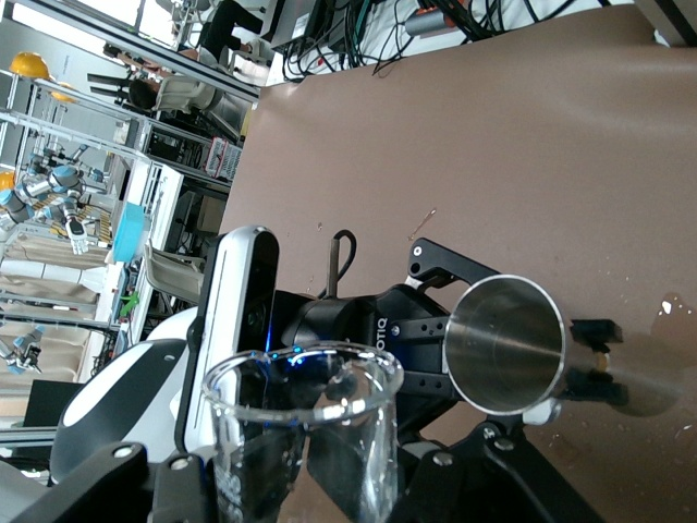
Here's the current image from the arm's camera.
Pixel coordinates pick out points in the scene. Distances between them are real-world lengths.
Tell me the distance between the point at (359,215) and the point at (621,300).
Roughly 426mm.

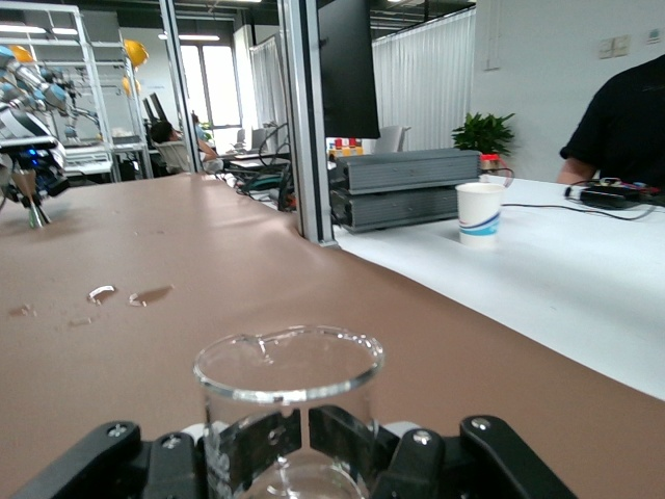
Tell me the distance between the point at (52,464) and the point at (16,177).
Roughly 937mm.

